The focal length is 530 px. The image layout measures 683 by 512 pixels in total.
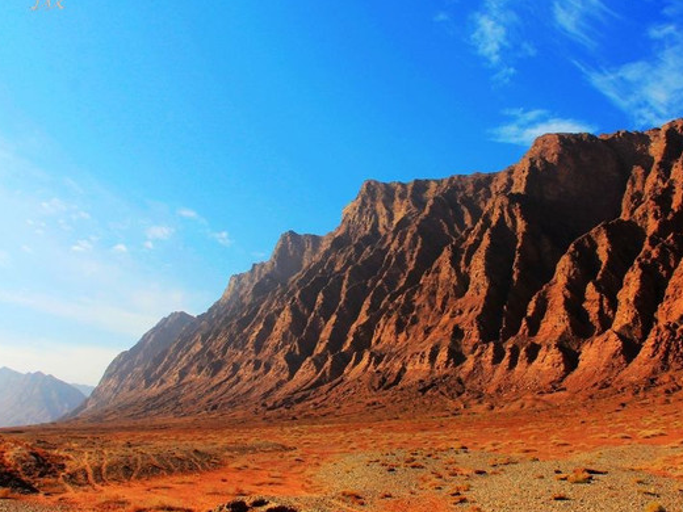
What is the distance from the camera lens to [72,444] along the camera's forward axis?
67.0 metres

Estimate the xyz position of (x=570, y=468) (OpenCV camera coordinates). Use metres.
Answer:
(14.17, 13.16, 32.50)

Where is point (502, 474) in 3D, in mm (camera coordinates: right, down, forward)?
(9777, 13332, 31905)

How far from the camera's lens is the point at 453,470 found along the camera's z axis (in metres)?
34.6

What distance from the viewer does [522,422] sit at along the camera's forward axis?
65819 mm

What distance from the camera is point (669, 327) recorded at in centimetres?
7690

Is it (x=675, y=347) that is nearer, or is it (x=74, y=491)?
(x=74, y=491)

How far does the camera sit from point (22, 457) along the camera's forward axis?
4013cm

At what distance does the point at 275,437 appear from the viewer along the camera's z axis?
70.2m

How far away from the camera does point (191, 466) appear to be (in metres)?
43.2

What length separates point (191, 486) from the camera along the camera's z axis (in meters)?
34.1

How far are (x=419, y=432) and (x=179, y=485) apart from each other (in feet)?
120

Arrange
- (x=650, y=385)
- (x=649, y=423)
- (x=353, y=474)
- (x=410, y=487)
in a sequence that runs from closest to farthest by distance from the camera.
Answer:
1. (x=410, y=487)
2. (x=353, y=474)
3. (x=649, y=423)
4. (x=650, y=385)

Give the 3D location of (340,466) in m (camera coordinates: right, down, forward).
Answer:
(-0.06, 16.15, 40.05)

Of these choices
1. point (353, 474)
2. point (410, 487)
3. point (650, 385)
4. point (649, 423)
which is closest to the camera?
point (410, 487)

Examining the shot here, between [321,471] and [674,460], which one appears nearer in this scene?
[674,460]

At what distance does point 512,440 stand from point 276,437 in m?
32.6

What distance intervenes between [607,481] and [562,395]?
174 ft

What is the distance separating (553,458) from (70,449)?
5008cm

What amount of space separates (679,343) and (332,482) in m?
62.9

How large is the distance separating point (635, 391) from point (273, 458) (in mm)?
48966

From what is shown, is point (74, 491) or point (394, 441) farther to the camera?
point (394, 441)

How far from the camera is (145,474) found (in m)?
38.9
